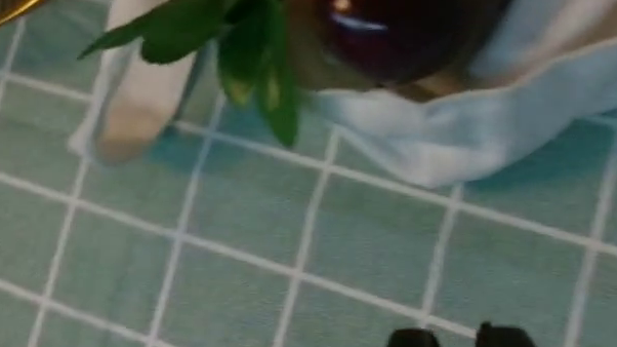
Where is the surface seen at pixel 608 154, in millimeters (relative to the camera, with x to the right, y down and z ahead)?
(97, -6, 293)

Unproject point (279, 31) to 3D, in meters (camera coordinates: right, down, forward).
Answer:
(-0.009, -0.045, 0.298)

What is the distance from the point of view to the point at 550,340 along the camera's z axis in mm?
291

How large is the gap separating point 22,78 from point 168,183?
0.075 m

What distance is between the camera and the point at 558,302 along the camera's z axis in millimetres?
292

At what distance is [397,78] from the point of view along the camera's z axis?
26.8 centimetres

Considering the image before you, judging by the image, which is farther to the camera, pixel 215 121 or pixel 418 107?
pixel 215 121

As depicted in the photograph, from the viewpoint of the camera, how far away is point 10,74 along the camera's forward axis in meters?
0.370

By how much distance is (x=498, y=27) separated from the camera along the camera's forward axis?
10.68 inches

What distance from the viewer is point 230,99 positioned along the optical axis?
308mm

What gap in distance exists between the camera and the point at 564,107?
26.7 centimetres

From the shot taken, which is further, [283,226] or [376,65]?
[283,226]

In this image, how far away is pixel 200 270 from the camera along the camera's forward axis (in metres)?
0.335

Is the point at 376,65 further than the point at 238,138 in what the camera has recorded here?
No

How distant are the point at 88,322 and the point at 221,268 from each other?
0.055 metres

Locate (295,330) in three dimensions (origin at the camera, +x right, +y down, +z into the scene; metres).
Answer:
(-0.004, 0.053, 0.321)

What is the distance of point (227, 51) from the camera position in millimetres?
309

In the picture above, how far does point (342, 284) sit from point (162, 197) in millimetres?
75

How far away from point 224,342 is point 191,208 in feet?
0.160

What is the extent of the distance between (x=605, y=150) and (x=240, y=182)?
12.7 cm

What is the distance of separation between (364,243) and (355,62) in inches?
2.95
